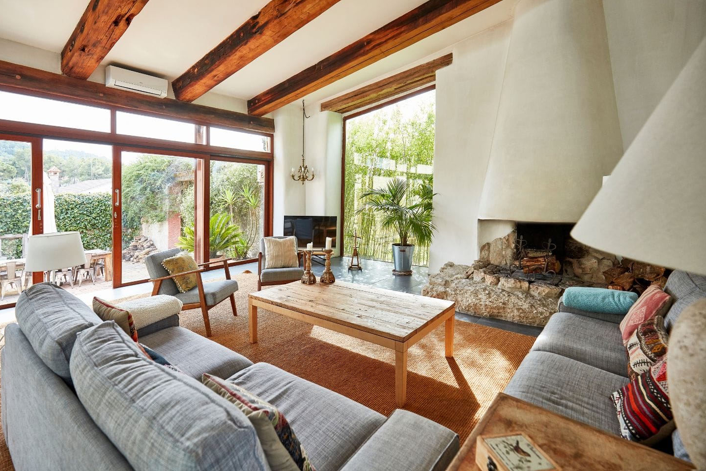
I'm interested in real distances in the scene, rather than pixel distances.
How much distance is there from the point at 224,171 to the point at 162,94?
1.52 m

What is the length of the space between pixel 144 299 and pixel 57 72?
358cm

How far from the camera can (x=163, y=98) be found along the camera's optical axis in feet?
16.3

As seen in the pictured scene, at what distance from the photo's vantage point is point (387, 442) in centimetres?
113

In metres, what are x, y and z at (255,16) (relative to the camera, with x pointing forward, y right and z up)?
(3.52, -0.97, 2.19)

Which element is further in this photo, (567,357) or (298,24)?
(298,24)

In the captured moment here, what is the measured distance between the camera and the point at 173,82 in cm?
504

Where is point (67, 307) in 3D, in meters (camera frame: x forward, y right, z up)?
(1.39, -1.13, -0.28)

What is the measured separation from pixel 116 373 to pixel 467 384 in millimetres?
2106

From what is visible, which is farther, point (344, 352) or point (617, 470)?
point (344, 352)

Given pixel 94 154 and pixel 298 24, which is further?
pixel 94 154

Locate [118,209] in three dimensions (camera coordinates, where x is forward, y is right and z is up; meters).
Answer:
(4.64, -3.10, 0.35)

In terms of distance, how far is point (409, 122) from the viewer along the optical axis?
6.12 meters

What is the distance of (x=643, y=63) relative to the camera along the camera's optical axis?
351 centimetres

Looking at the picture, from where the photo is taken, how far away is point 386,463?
1.04 meters

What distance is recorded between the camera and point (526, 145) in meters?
3.68

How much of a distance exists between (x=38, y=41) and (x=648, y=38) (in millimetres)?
6331

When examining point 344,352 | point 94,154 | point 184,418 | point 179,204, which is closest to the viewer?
point 184,418

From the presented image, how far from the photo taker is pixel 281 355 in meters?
2.77

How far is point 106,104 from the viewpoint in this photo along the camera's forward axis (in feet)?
14.7

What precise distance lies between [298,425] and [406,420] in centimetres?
40

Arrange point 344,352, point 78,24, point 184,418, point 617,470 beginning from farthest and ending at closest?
point 78,24
point 344,352
point 617,470
point 184,418

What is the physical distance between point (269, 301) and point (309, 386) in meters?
1.33
